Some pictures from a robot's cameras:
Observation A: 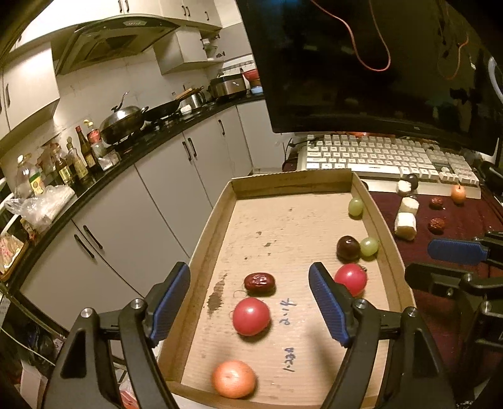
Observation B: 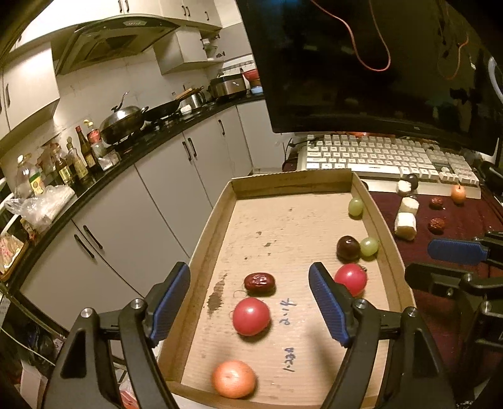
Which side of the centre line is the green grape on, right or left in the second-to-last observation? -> right
